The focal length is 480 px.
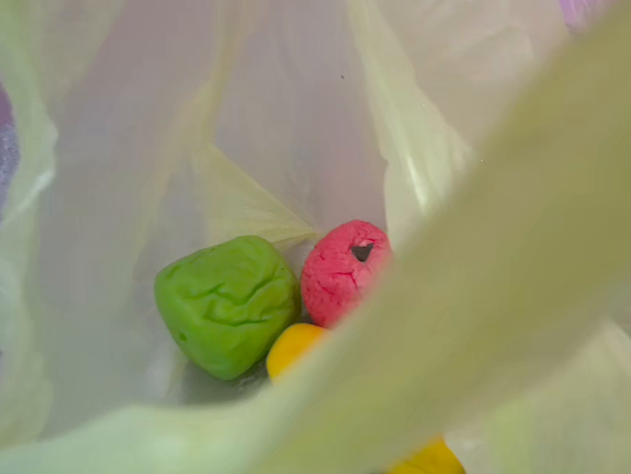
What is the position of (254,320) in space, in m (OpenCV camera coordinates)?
(-0.030, 0.043, 0.276)

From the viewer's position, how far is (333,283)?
0.913 ft

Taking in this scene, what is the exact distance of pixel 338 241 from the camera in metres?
0.292

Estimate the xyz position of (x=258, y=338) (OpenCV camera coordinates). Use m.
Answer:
(-0.028, 0.053, 0.277)

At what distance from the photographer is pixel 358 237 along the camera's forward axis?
0.291 m

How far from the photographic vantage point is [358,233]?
11.57 inches

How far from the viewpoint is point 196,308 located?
272 mm

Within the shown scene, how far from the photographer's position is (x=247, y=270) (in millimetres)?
283

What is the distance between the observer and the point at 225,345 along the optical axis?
271 millimetres

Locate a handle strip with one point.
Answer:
[595,199]

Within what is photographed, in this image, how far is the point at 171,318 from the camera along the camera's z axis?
280mm
